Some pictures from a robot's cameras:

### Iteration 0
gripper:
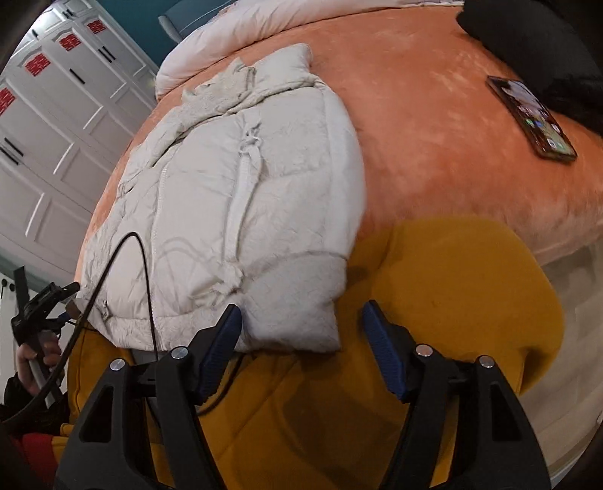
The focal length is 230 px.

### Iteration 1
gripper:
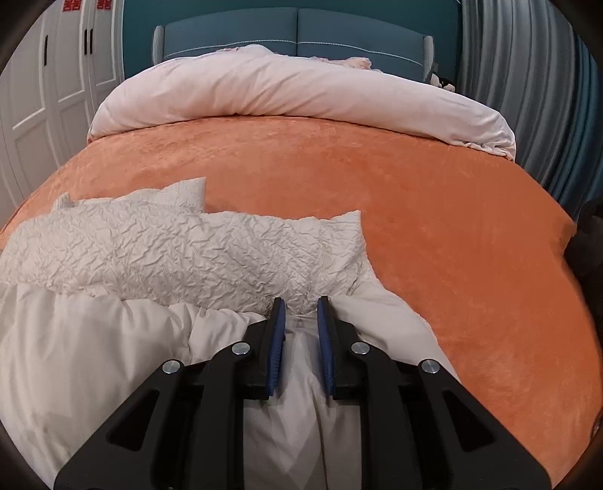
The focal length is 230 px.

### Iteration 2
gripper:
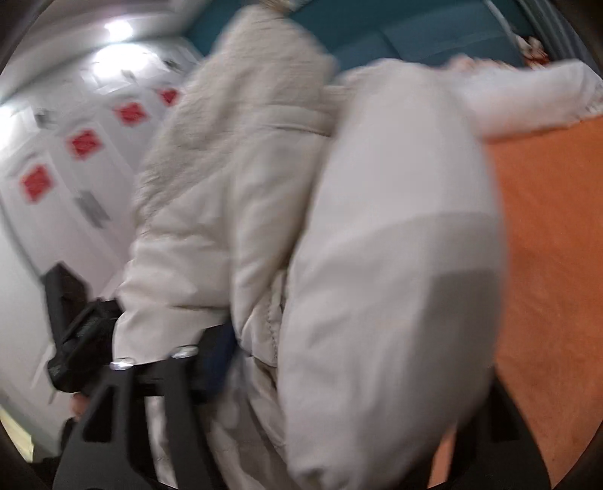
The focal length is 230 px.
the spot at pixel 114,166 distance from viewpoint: 947 millimeters
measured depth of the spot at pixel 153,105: 1165 millimeters
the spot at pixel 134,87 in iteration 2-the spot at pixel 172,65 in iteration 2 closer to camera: the spot at pixel 134,87 in iteration 2
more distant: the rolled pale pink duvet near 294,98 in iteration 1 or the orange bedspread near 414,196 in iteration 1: the rolled pale pink duvet
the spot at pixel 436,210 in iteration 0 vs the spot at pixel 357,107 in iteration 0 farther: the spot at pixel 357,107 in iteration 0
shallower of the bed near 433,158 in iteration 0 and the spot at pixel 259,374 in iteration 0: the spot at pixel 259,374 in iteration 0
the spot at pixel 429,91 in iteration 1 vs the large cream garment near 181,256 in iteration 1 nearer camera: the large cream garment near 181,256 in iteration 1
